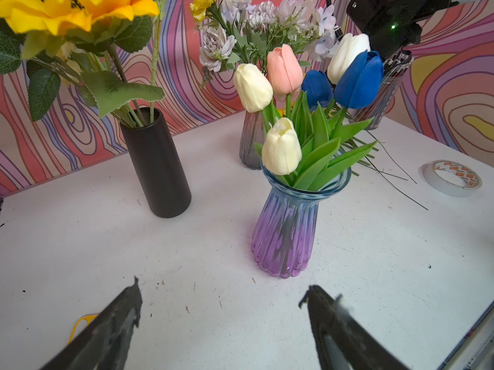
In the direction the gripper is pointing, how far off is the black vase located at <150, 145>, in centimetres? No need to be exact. 27 cm
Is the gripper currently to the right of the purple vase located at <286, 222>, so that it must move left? no
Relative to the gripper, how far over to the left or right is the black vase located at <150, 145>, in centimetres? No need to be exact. left: 12 cm
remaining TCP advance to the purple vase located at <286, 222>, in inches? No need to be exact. 6 in
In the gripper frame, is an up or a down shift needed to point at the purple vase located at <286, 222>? down
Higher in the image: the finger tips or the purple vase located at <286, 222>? the purple vase located at <286, 222>
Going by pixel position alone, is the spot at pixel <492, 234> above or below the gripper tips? above
